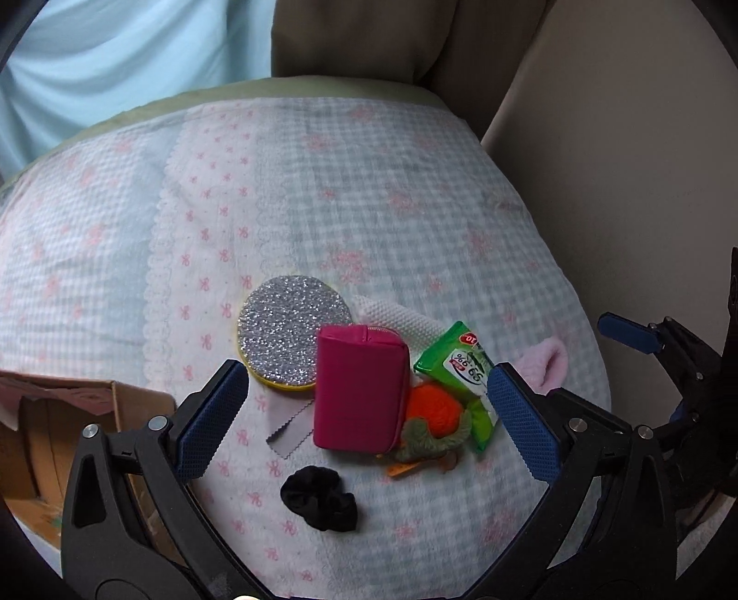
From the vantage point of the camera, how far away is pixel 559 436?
6.0 centimetres

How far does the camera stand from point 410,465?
0.664 feet

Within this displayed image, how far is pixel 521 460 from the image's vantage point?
220mm

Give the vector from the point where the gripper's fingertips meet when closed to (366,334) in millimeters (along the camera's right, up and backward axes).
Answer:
(-1, -1, -66)

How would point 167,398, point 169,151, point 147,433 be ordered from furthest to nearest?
point 169,151
point 167,398
point 147,433

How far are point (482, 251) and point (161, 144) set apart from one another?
50.2cm

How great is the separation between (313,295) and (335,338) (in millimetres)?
71

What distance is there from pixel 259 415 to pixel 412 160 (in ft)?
1.210

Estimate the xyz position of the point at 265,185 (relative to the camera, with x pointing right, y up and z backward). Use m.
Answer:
(-0.126, 0.120, -0.317)

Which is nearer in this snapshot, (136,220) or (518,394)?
(518,394)

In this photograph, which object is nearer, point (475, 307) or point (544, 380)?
point (544, 380)

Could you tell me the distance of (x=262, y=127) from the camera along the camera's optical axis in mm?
363

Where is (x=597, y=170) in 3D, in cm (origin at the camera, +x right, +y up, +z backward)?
(41.3, 20.6, -35.9)

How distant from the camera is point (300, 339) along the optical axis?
23.1 cm

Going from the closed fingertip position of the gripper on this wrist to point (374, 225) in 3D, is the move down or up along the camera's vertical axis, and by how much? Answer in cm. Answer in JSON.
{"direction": "up", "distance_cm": 10.0}

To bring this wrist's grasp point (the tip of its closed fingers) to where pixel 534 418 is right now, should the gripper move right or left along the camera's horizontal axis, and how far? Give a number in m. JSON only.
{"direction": "right", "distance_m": 0.053}

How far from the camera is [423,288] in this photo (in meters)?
0.294

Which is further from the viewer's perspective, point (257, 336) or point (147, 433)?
point (257, 336)

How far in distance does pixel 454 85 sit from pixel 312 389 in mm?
676

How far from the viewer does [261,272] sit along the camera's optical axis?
0.886ft

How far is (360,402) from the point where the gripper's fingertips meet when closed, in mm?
75

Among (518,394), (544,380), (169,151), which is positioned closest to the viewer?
(518,394)

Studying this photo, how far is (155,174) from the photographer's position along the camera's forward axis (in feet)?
0.971

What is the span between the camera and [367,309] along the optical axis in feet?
0.751

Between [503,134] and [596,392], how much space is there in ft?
1.961

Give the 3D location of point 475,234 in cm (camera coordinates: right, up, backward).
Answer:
(13.4, 6.2, -33.9)

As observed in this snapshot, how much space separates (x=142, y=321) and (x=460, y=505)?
0.362 m
